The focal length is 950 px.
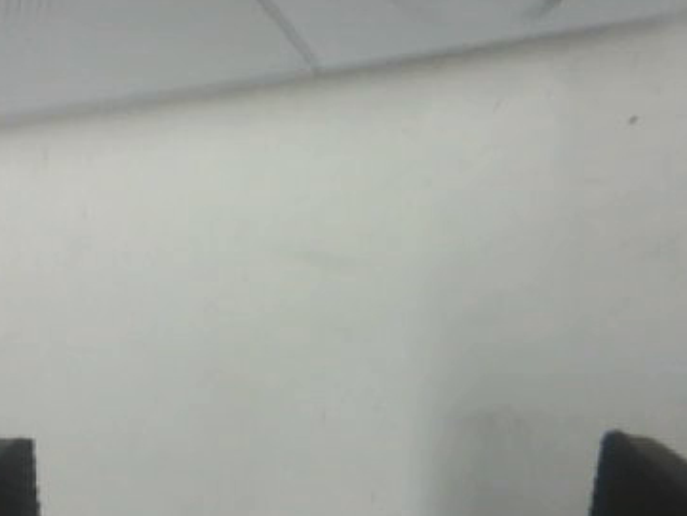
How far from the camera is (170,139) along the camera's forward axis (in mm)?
263

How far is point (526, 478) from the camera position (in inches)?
8.13

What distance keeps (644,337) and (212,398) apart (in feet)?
0.337

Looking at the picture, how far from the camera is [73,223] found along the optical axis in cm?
26.5

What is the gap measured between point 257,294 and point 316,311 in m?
0.017

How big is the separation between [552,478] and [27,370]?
140 mm

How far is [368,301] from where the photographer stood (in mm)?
230

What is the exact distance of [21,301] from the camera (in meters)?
0.262

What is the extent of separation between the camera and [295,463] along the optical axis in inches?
8.80

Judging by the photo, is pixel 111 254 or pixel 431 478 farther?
pixel 111 254

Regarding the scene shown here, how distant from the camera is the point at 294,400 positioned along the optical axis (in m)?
0.229

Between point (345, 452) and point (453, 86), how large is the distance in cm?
9.5

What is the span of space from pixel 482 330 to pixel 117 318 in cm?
9.7

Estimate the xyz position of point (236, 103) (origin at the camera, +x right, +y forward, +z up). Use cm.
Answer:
(-2.9, 26.0, 4.2)

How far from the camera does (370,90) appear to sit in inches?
9.77

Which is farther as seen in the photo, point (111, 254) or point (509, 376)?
point (111, 254)

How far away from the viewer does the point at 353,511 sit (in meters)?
0.216

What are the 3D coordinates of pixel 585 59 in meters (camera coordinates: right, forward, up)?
(0.058, 0.232, 0.048)

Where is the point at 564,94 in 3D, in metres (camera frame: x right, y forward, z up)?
(0.053, 0.231, 0.039)

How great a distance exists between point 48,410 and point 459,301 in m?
0.112

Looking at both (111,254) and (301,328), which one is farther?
(111,254)
